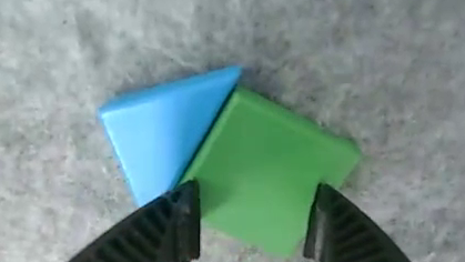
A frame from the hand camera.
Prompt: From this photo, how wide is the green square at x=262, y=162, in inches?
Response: 1.2 inches

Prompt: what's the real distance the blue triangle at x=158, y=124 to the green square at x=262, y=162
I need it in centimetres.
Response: 2.6 centimetres

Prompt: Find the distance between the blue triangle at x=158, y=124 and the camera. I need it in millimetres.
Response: 115 millimetres

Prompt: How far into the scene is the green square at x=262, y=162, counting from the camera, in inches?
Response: 4.6 inches

